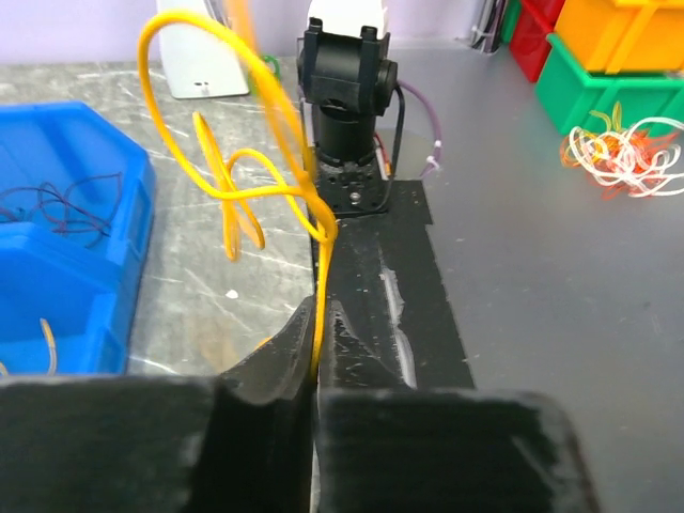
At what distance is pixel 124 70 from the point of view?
0.599 m

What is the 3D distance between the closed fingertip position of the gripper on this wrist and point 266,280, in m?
0.242

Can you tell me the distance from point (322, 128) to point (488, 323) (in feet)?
0.833

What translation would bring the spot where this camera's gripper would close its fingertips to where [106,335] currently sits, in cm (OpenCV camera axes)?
(-15.8, 3.5, 14.1)

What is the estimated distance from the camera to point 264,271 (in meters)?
0.389

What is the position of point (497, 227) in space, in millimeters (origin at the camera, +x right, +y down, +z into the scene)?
(160, -33, 426)

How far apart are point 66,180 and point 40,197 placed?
0.113 ft

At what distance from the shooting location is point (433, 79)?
0.599 metres

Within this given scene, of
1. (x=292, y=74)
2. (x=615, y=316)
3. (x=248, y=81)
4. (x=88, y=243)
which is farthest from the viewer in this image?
(x=292, y=74)

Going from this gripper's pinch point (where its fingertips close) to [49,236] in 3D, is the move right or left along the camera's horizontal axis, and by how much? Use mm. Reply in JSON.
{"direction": "left", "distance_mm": 188}

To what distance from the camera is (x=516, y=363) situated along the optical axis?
338mm

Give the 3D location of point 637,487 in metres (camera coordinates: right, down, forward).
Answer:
(0.204, 0.157, 0.285)

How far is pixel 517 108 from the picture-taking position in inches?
22.04

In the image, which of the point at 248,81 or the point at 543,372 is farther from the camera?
the point at 248,81

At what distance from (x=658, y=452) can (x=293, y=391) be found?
34.9 centimetres

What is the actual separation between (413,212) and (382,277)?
0.090m

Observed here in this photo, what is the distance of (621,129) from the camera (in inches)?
19.49

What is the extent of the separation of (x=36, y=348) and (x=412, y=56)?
605 mm

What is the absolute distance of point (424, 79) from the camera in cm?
59.8

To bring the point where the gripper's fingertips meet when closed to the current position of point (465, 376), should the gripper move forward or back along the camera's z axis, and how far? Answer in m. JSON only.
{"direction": "forward", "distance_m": 0.179}

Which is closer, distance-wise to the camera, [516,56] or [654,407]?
[654,407]

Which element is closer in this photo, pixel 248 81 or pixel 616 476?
pixel 616 476

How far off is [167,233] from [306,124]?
223mm

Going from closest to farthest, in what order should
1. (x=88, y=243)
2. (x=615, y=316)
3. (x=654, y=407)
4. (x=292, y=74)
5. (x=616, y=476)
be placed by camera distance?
(x=616, y=476)
(x=654, y=407)
(x=615, y=316)
(x=88, y=243)
(x=292, y=74)

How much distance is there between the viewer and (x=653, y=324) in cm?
36.2

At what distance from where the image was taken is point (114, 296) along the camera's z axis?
306 mm

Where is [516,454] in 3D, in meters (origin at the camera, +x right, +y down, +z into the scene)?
(0.013, 0.015, 0.031)
